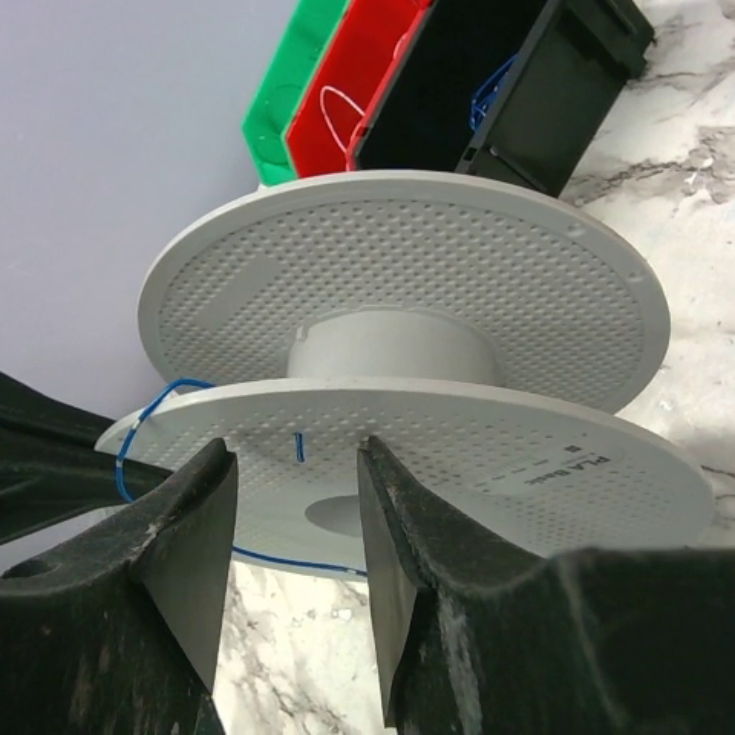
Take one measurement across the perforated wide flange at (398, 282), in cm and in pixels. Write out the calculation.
True span: about 16.0 cm
Edge pixels: (153, 265), (665, 301)
Span in the image = sqrt((665 - 153)^2 + (301 - 265)^2) = 513 px
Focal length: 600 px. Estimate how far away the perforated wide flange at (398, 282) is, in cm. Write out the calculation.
Depth = focal length * true span / span in the image = 600 * 16.0 / 513 = 18.7 cm
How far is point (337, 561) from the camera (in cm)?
24.2
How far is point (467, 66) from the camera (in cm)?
40.4
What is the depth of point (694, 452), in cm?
25.4
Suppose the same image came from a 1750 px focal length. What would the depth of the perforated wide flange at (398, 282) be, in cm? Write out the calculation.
Depth = focal length * true span / span in the image = 1750 * 16.0 / 513 = 54.6 cm
